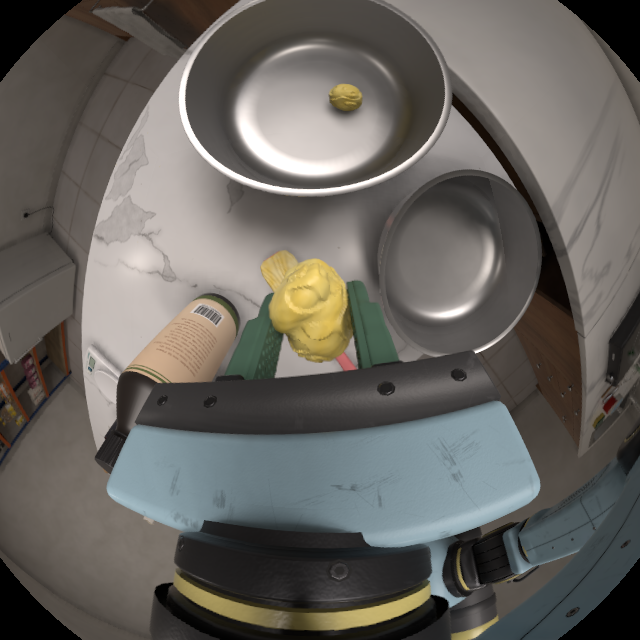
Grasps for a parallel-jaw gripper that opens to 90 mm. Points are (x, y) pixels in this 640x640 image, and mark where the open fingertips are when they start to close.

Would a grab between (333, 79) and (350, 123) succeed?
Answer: Yes

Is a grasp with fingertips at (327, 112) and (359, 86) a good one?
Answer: Yes

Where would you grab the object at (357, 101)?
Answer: [[319, 96], [370, 105]]

